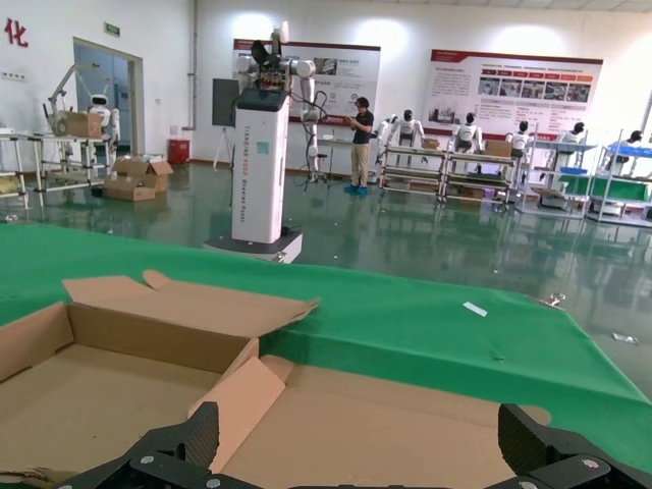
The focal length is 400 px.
Operator: The surface at (153, 50) or the surface at (258, 236): which one is farther away from the camera?
Robot: The surface at (153, 50), by depth.
Operator: Which is nearest the camera out of the surface at (41, 354) and the surface at (602, 64)?
Robot: The surface at (41, 354).
Operator: How far from the camera would you say the surface at (541, 79) is? A rough figure will do.
Robot: Maybe 6.0 m.
Operator: How far off is the surface at (366, 121) from whoever took this picture? A rough figure will do.
Robot: 5.9 m or so.
Operator: Work out how far the surface at (602, 64) is from the surface at (153, 50). A rough figure will do.
Robot: That's roughly 6.7 m.
Operator: So how far away from us is the surface at (448, 347) in this picture? A rough figure will do.
Robot: It's 0.5 m away.
